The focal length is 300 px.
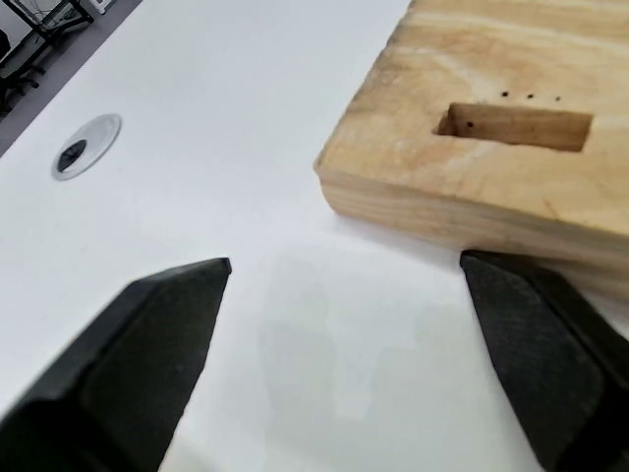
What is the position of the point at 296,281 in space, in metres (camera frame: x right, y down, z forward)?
(-0.011, 0.012, 0.117)

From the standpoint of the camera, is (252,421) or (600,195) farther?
(252,421)

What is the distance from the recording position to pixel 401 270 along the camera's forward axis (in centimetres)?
10.6

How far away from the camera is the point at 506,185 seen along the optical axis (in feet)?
0.25

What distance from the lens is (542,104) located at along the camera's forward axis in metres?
0.09

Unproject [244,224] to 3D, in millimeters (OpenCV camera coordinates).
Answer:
(-37, -13, 140)

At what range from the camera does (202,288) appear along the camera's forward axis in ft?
0.27

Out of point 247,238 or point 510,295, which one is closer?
point 510,295

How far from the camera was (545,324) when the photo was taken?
60 millimetres

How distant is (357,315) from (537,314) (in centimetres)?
5.4

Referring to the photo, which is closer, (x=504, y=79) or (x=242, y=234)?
(x=504, y=79)

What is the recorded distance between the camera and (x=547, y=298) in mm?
61

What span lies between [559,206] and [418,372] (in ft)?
0.19

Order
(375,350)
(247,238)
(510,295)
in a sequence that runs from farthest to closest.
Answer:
(247,238)
(375,350)
(510,295)

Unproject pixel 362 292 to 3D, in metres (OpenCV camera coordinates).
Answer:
(0.014, 0.015, 0.107)

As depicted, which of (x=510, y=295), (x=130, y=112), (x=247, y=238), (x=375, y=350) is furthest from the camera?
(x=130, y=112)

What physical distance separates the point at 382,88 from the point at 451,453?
0.12 metres

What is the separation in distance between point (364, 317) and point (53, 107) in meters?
0.37

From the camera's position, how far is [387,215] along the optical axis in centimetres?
10.6

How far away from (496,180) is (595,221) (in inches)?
0.90

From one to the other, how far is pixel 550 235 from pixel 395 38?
0.310 feet

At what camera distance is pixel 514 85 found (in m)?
0.09

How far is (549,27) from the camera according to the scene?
0.10 metres
